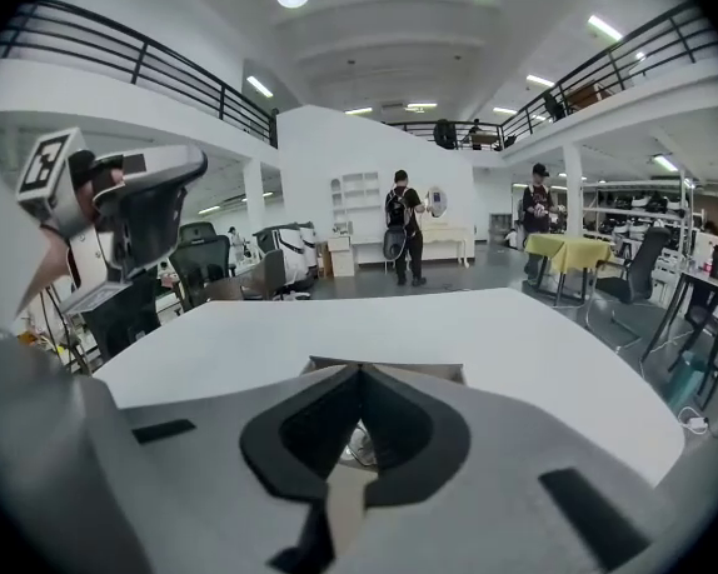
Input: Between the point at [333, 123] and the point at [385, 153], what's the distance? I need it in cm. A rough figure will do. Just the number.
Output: 125
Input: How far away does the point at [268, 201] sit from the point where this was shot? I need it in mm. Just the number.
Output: 5542
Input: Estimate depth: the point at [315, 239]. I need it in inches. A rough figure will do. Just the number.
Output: 146
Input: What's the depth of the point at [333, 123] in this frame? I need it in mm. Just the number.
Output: 2899
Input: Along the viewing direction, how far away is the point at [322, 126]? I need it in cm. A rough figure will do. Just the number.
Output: 295
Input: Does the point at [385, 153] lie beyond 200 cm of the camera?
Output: yes
